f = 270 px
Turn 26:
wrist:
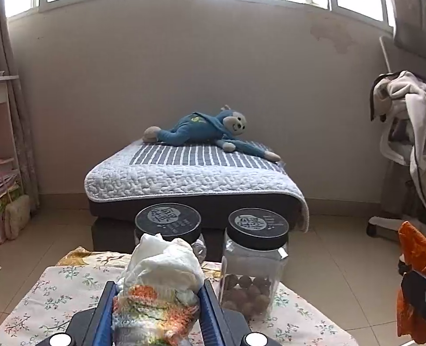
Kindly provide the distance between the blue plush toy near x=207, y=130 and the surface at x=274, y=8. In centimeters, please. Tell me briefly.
They're about 70.9cm apart.

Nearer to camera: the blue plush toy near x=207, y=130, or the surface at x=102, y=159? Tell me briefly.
Looks like the blue plush toy near x=207, y=130.

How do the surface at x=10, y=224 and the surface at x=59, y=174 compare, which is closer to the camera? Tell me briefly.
The surface at x=10, y=224, it seems.

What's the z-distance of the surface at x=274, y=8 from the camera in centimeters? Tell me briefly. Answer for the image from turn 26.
The camera is 106.9cm from the surface at x=274, y=8.

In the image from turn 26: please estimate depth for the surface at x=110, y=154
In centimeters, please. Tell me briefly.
Looks like 121.4cm.

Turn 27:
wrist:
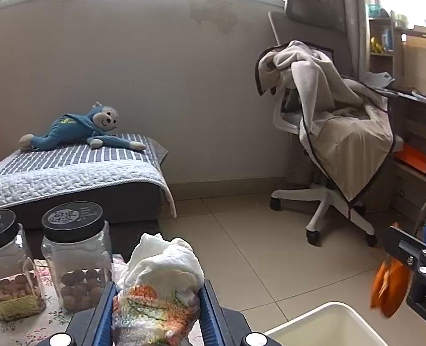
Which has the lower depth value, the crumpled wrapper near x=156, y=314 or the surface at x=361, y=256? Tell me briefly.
The crumpled wrapper near x=156, y=314 is nearer the lens.

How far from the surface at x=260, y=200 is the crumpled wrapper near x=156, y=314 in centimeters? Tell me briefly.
Around 136.1cm.

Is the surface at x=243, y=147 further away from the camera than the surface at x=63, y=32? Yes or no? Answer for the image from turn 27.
Yes

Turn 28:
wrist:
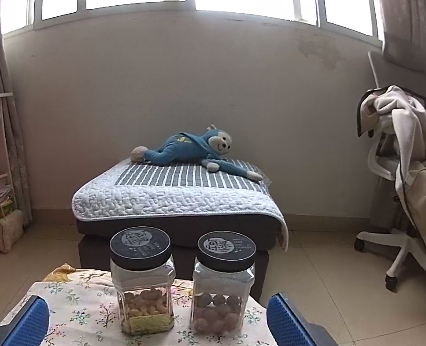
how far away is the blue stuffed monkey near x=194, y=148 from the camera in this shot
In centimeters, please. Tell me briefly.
Its depth is about 96.9cm.

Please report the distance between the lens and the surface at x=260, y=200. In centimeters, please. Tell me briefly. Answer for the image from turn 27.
141.8cm.

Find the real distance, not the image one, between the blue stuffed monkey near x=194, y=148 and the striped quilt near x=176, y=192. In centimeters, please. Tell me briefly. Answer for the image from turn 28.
~29.9cm

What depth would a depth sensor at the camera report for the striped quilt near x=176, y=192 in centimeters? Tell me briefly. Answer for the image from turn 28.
I'd say 70.6cm.

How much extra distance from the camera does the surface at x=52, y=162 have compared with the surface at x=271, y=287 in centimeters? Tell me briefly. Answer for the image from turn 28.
Something like 26.1cm.

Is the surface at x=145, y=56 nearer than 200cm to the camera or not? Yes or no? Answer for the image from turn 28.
Yes

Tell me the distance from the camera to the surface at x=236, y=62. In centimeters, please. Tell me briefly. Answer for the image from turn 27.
126.2cm or so.

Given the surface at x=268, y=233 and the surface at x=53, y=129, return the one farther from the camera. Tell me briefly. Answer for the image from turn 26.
Probably the surface at x=53, y=129.

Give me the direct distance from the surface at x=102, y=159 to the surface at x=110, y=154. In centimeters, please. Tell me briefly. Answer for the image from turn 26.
Close to 5.2cm.

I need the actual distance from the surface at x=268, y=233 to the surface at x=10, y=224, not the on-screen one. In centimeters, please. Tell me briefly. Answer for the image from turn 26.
113.1cm

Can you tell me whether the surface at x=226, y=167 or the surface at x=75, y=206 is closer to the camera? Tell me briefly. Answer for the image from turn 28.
The surface at x=75, y=206 is closer to the camera.

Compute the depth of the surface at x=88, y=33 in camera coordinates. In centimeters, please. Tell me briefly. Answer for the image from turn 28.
It's 105.7cm away.

